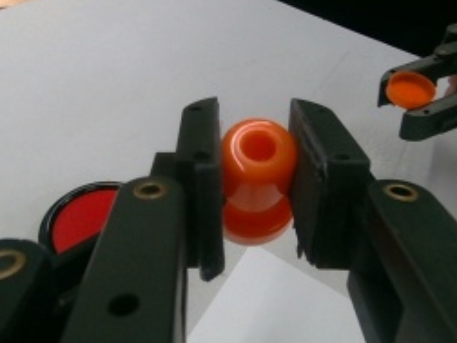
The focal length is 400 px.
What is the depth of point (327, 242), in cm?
7.9
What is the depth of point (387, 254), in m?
0.06
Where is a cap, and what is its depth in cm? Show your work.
Location: (408, 89)
Edges: (386, 83), (431, 98)
Size in pixels = √((431 − 386)² + (98 − 83)²) = 47 px
Actual size ≈ 2.7 cm
Distance from the camera = focal length × actual size / size in pixels = 400 × 2.7 / 47 = 23.0 cm
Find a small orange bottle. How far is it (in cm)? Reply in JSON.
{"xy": [258, 180], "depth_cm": 8.9}
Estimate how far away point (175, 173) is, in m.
0.08
